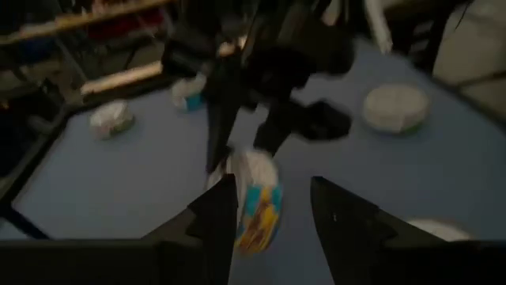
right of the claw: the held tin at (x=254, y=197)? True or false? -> false
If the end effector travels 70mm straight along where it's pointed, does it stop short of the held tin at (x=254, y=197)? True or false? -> false
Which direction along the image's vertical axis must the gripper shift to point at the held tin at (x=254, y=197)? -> down
